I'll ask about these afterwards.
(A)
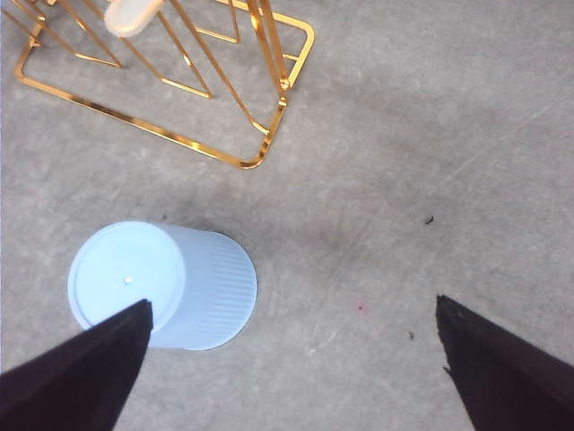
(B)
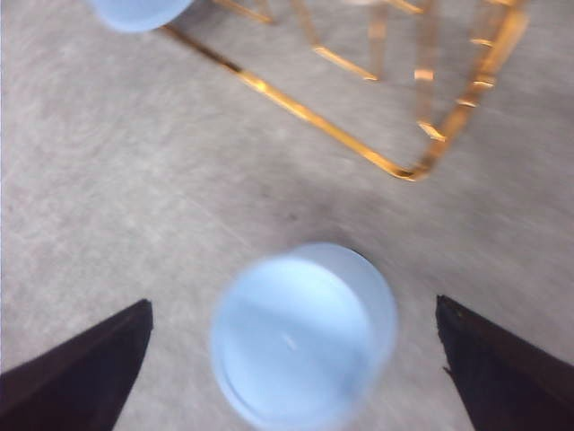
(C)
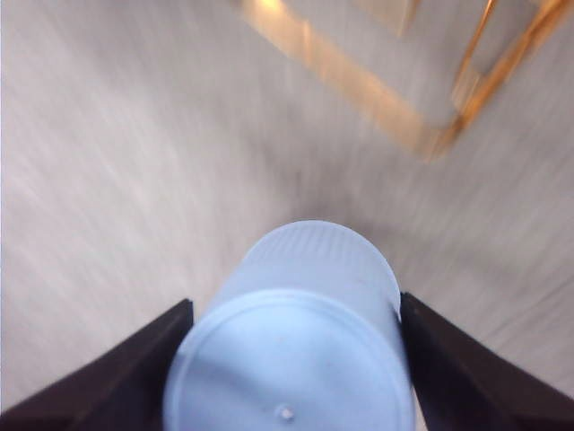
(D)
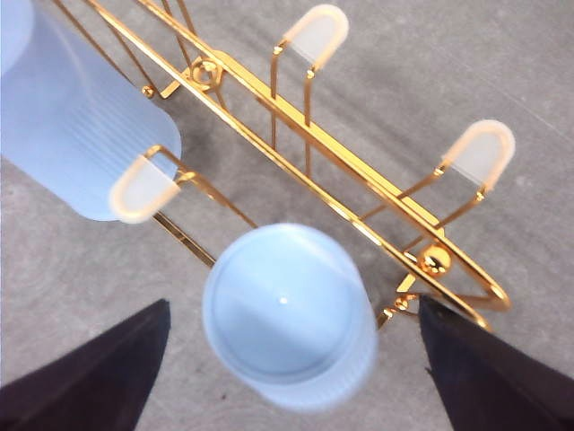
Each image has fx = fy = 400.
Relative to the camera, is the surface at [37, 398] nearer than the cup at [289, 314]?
yes
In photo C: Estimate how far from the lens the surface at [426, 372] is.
8.1 centimeters
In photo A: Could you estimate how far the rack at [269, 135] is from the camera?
31.2 centimeters
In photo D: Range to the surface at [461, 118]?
30.6 centimeters
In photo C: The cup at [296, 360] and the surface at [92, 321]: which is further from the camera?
the surface at [92, 321]
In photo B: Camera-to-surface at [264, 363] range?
13.8 centimeters
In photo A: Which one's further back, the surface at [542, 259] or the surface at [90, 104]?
the surface at [90, 104]
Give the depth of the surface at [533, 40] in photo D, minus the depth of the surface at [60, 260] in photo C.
6.1 centimeters
